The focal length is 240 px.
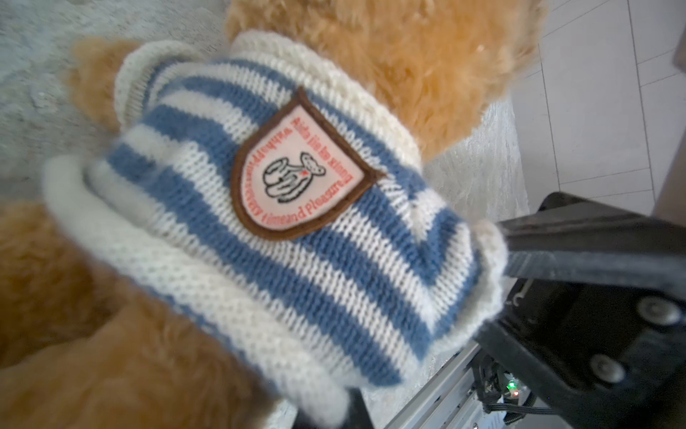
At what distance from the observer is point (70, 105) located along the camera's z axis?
11.8 cm

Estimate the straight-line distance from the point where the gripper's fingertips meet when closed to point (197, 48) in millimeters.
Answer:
190

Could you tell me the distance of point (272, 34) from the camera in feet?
0.237

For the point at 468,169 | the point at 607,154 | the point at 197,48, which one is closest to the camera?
the point at 197,48

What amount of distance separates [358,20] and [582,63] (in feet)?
2.228

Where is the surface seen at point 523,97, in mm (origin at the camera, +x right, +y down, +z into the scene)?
(434, -276, 539)

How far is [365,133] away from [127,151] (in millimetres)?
63

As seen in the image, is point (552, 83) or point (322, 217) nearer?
point (322, 217)

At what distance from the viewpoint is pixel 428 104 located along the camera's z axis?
78mm

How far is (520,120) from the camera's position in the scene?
0.549 meters

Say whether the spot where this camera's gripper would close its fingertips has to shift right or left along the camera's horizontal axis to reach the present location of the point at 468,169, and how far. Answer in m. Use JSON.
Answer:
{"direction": "right", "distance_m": 0.214}

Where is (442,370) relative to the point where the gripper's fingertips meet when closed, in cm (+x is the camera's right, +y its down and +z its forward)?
(13.1, 10.5, 18.7)

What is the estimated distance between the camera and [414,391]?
9.82 inches

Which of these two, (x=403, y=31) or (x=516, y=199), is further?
(x=516, y=199)

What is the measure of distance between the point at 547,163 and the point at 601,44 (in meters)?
0.209

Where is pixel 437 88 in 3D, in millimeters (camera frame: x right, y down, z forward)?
(35, -43, 78)

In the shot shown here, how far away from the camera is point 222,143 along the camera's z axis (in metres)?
0.061

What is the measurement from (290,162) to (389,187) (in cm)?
2.6

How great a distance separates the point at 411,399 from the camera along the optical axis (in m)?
0.245

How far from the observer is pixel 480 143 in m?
0.407

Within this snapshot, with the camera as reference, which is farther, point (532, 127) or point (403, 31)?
point (532, 127)

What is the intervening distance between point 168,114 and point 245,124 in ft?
0.076

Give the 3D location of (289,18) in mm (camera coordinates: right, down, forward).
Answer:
(-13, -60, 73)

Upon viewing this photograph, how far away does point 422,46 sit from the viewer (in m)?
0.074

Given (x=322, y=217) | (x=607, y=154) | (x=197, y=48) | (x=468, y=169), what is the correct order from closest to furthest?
(x=322, y=217) → (x=197, y=48) → (x=468, y=169) → (x=607, y=154)

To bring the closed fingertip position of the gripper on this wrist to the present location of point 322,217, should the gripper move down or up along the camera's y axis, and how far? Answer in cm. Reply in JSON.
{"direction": "up", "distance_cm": 5.3}
